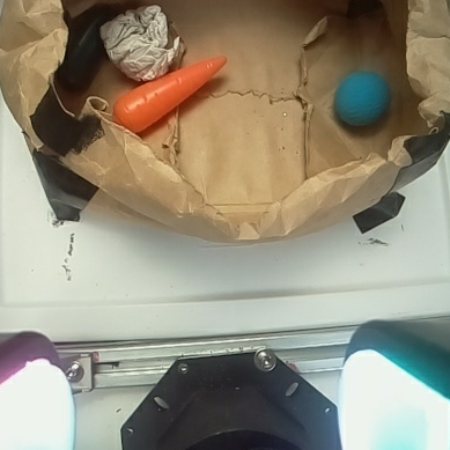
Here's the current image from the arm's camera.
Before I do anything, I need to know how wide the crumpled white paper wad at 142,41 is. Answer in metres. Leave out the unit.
0.052
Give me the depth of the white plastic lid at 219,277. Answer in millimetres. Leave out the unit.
294
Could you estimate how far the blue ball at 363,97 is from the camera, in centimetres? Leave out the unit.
27.2
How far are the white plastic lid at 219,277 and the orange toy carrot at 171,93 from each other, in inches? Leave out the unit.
5.7
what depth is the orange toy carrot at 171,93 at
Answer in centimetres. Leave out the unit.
28.8
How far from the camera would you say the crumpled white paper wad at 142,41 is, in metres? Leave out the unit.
0.280
